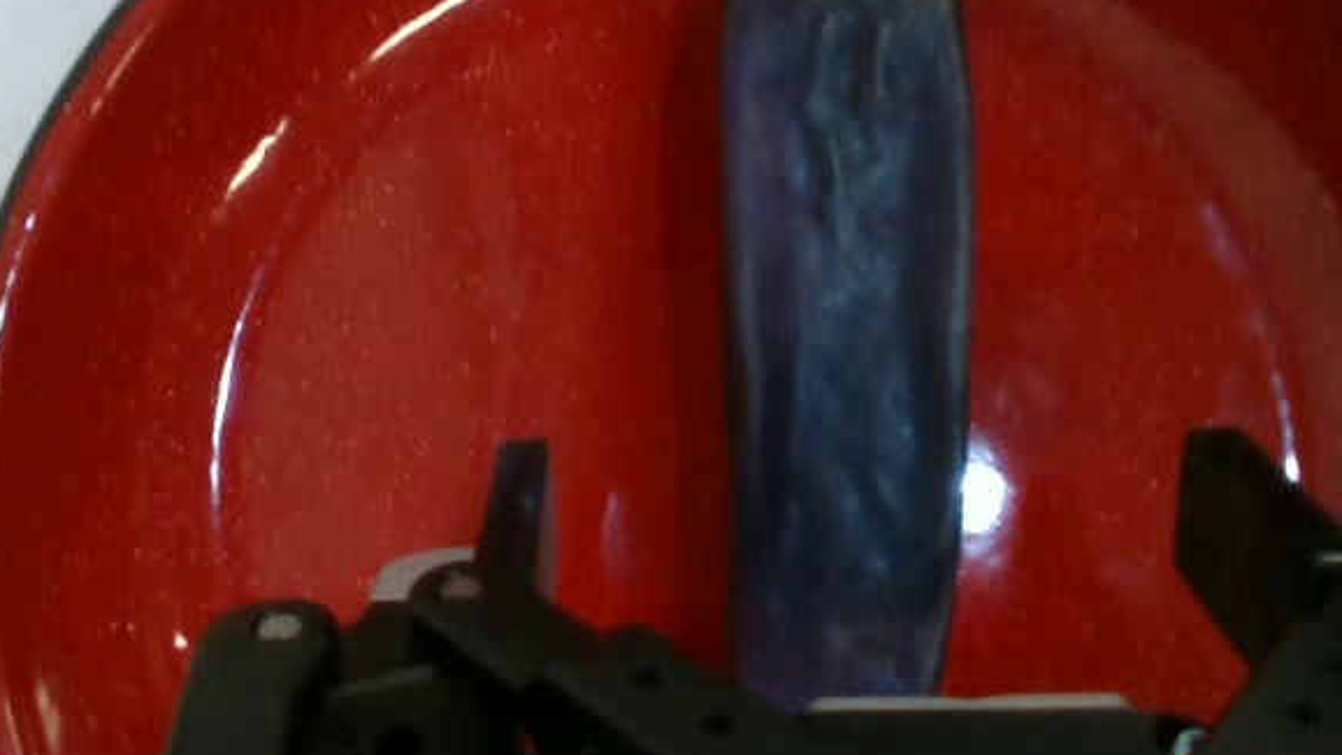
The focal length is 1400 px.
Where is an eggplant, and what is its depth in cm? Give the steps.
Position in the image: (848, 191)
Edge pixels: (727, 261), (971, 261)
Apparent span = 971 − 727 = 244 px
Actual span ≈ 3.4 cm
Depth = focal length × actual span ÷ apparent span = 1400 × 3.4 ÷ 244 = 19.5 cm
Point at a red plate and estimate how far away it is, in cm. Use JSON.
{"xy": [358, 214], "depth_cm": 24.8}
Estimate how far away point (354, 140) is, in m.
0.250
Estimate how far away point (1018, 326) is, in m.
0.234
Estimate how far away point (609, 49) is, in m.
0.252
